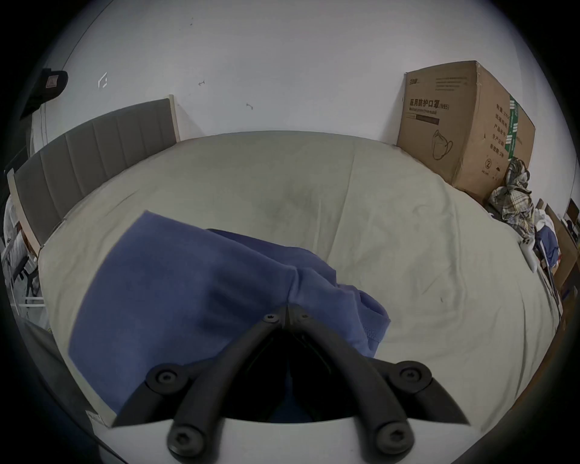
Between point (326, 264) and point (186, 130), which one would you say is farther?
point (186, 130)

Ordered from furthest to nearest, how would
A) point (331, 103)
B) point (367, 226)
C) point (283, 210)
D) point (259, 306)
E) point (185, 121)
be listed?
point (185, 121) → point (331, 103) → point (283, 210) → point (367, 226) → point (259, 306)

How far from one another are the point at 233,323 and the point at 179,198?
0.863ft

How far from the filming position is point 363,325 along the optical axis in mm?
109

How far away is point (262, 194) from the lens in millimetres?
278

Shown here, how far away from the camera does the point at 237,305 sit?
0.413 ft

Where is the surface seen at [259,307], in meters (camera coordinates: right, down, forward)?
(-0.024, 0.058, 0.124)

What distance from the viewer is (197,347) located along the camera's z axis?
0.10m

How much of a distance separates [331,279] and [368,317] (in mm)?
44

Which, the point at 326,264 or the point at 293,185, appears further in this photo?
the point at 293,185

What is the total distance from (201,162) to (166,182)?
14.1cm

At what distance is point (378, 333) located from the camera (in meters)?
0.10

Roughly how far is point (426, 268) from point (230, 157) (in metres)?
0.52

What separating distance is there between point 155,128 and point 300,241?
3.996 feet

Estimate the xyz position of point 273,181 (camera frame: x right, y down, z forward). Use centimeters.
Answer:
(-3.2, -9.7, 31.6)

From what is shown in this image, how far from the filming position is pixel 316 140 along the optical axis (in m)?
0.67

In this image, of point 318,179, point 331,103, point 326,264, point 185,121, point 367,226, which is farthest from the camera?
point 185,121

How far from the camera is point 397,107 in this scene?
28.13 inches

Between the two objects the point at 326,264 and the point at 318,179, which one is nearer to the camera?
the point at 326,264

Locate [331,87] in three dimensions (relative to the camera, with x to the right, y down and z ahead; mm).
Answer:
(233, -817, 724)

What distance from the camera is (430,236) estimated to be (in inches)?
7.98

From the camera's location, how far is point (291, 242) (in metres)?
0.19

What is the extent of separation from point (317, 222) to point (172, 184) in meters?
0.34
